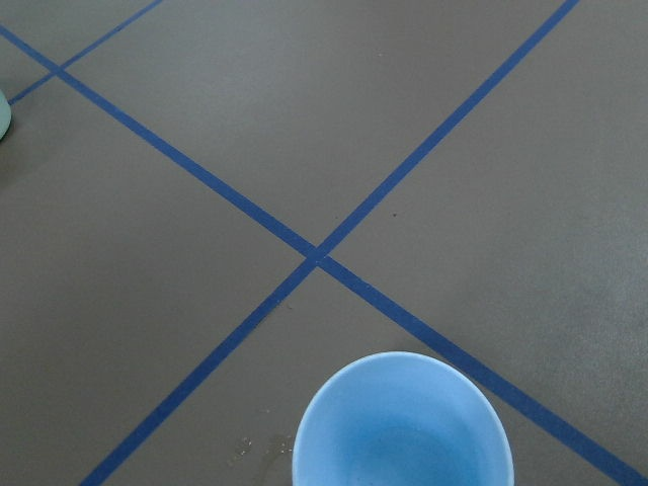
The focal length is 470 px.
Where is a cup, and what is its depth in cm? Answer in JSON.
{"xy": [397, 419], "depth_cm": 22.5}
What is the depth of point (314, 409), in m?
0.187
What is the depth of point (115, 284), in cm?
33.1
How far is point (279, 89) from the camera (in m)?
0.416
